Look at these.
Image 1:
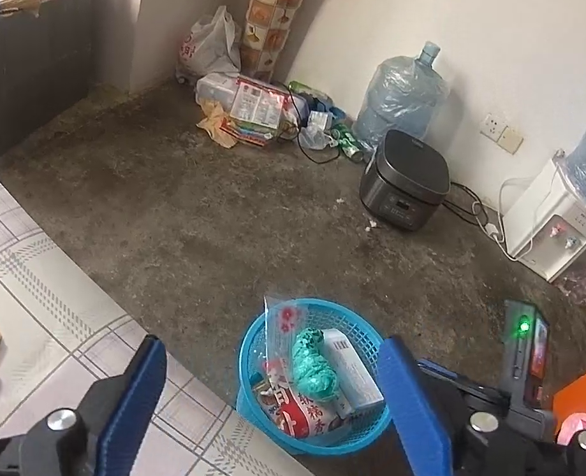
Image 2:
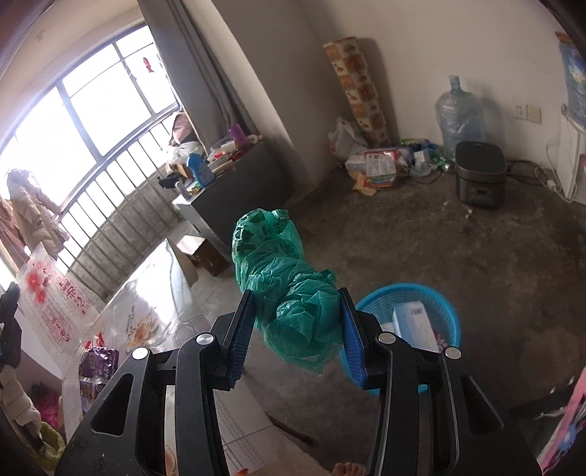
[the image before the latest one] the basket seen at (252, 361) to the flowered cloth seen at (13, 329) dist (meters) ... 0.398
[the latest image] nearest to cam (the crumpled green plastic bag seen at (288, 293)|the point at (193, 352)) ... point at (193, 352)
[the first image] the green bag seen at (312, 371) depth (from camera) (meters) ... 0.509
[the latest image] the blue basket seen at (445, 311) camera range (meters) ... 0.372
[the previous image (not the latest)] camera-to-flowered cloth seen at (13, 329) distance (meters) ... 0.199
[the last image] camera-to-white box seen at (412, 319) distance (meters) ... 0.395
